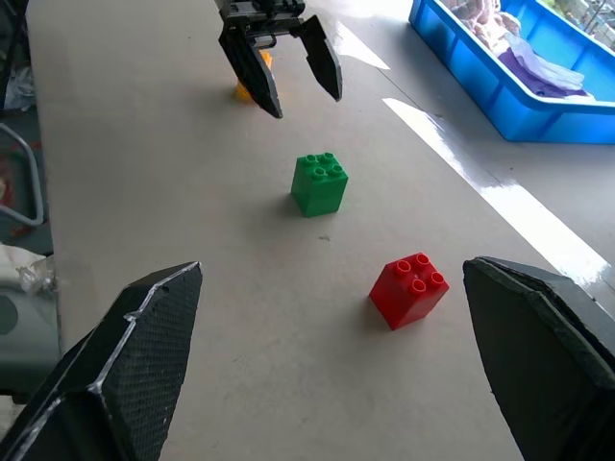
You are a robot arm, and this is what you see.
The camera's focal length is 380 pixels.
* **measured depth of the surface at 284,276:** 25 cm
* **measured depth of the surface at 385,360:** 23 cm
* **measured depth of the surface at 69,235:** 25 cm
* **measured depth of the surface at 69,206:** 26 cm
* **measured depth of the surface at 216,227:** 27 cm
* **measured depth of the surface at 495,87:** 45 cm
